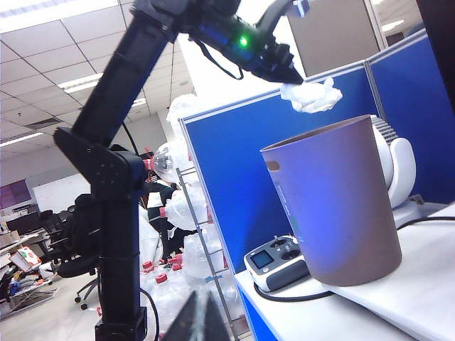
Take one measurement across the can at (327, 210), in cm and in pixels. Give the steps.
Actual size ~ 16.6 cm
Edge pixels: (290, 222), (387, 191)
Size in the image = sqrt((387 - 290)**2 + (222 - 191)**2) = 102 px
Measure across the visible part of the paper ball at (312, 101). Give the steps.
Actual size ~ 5.0 cm
Edge pixels: (309, 82), (314, 112)
Size in the image = sqrt((314 - 309)**2 + (112 - 82)**2) = 30 px
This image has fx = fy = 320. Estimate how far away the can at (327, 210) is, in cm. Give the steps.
Distance = focal length * actual size / size in the image = 320 * 16.6 / 102 = 52.1 cm
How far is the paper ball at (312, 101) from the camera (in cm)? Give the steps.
Distance = focal length * actual size / size in the image = 320 * 5.0 / 30 = 53.3 cm
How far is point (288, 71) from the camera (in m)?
0.508
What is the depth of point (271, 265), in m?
0.742
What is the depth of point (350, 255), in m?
0.524
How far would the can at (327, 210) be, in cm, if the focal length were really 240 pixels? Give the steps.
Distance = focal length * actual size / size in the image = 240 * 16.6 / 102 = 39.1 cm
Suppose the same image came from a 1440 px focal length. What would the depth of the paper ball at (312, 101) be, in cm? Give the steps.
Distance = focal length * actual size / size in the image = 1440 * 5.0 / 30 = 240.0 cm
